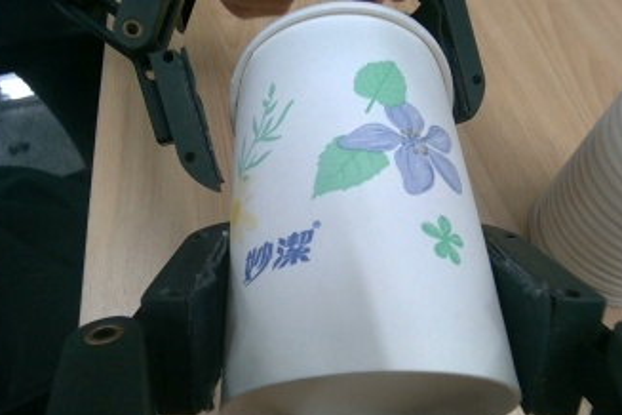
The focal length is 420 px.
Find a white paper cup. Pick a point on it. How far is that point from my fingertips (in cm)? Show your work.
Where the fingertips would meet: pixel (345, 252), depth ≈ 11.2 cm
White paper cup: pixel (368, 362), depth ≈ 6.1 cm
Ahead = object depth - fingertip depth = 6.1 - 11.2 = -5.1 cm
Right of the fingertips ≈ -0.1 cm
Down from the fingertips ≈ 1.3 cm
Total distance = √(ahead² + right² + down²) = √((-5.1)² + (-0.1)² + 1.3²) = 5.3 cm
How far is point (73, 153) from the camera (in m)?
1.14
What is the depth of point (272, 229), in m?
0.08
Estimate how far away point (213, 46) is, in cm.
30.7
